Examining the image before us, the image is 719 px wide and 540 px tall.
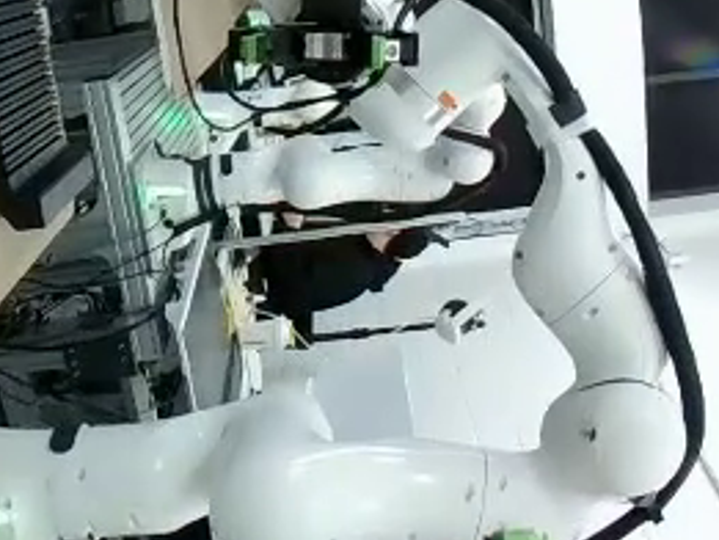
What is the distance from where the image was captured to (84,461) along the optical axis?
2.944ft

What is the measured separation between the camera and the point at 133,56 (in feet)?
6.93

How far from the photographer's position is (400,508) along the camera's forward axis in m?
0.84

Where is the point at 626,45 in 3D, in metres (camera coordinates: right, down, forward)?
(1.578, -1.285, 5.570)

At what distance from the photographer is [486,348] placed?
4630mm

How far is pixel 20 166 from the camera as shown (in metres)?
0.83

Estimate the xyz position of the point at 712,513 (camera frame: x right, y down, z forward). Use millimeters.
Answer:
(1384, 935, 3632)

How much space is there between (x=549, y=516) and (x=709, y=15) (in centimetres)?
530.3

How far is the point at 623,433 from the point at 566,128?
0.27m

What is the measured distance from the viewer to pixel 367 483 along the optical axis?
835 millimetres

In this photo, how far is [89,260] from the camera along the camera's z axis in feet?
6.57

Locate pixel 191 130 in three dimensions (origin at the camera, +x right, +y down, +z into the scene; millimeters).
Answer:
(-375, -314, 2202)

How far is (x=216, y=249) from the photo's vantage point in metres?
2.32

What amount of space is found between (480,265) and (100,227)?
3583mm

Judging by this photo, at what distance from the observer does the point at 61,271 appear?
6.900 ft

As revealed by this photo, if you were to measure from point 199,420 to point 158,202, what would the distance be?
105.0cm

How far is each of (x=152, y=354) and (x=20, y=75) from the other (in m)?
1.27
